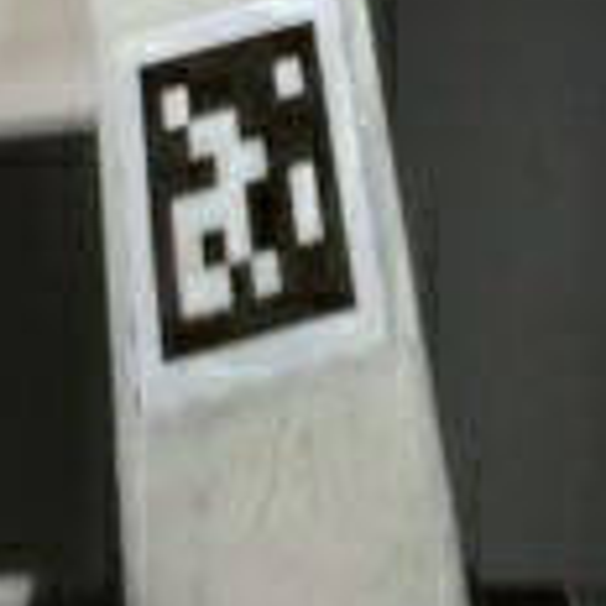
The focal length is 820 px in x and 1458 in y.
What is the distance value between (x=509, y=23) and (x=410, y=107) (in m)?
0.028

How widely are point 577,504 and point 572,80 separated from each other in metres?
0.056

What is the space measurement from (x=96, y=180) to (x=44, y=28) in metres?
0.032

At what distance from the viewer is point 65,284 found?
18.0 cm

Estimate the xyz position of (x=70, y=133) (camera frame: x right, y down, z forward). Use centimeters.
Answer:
(-5.3, -2.2, 18.2)

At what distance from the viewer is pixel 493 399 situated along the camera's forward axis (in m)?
0.194

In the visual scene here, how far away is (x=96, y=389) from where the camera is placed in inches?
7.06

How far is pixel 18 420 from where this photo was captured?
17.6 centimetres

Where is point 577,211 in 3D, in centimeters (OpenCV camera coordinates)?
(6.5, -1.2, 20.1)

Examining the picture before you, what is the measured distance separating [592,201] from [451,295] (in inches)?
1.47

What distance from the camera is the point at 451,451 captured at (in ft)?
0.629

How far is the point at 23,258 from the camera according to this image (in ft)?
0.586

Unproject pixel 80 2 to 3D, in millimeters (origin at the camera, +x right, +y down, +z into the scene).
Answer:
(-43, -33, 155)

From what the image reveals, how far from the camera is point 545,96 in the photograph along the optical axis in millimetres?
202

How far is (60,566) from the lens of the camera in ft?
0.576

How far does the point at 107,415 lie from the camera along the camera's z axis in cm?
17.9

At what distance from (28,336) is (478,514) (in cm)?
10.2

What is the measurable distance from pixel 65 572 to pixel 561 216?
12.2cm
